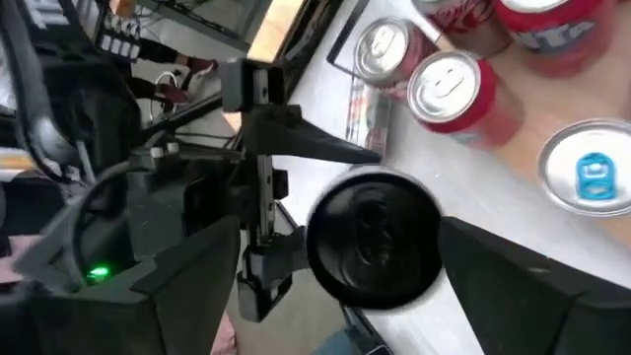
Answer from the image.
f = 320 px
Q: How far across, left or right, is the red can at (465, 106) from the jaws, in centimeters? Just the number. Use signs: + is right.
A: 9.7
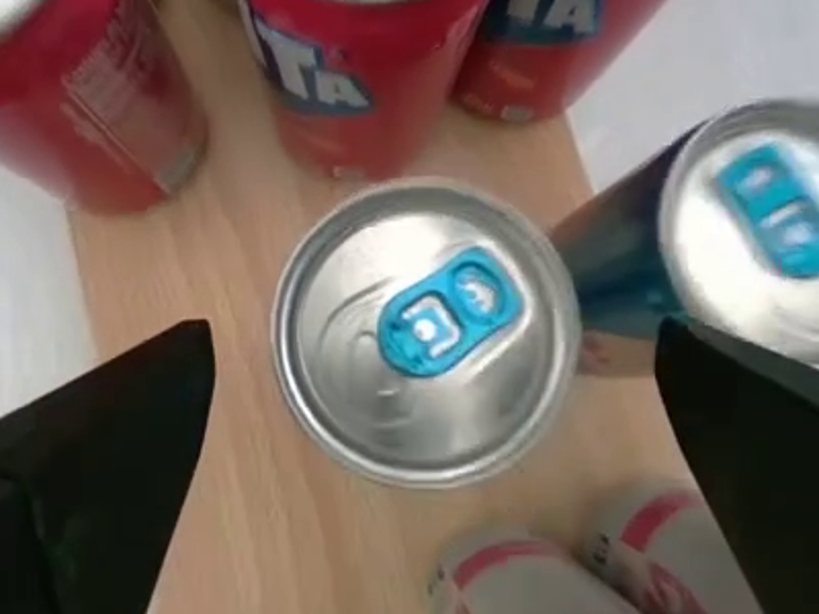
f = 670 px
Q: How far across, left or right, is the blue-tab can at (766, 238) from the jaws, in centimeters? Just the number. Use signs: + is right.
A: 5.8
